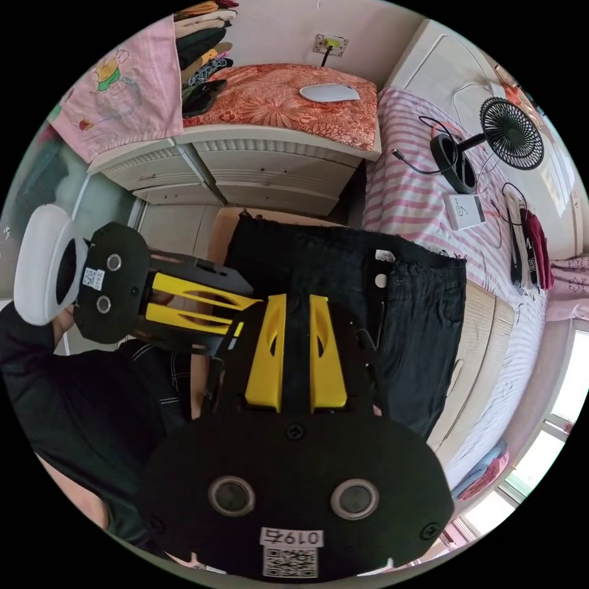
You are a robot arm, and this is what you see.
Operator: Compare the depth of point (273, 255) and point (289, 158); which is closer to the camera?
Robot: point (273, 255)
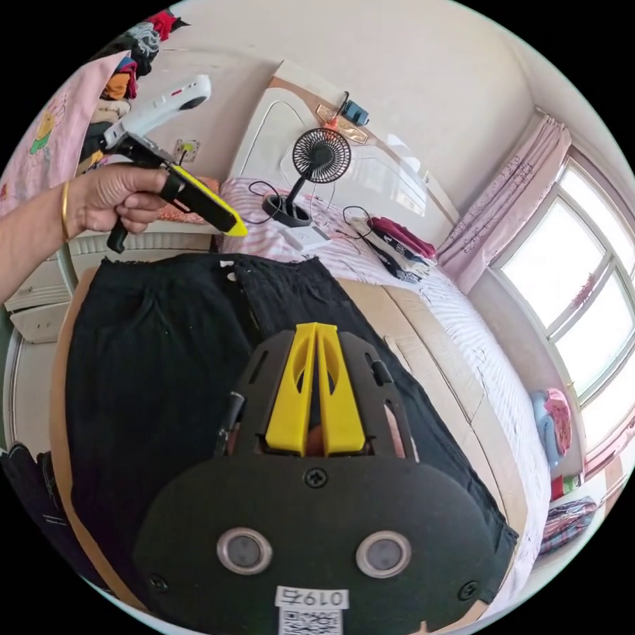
Operator: Compare the depth of point (468, 309) and point (166, 353); which is closer to the camera?
Robot: point (166, 353)
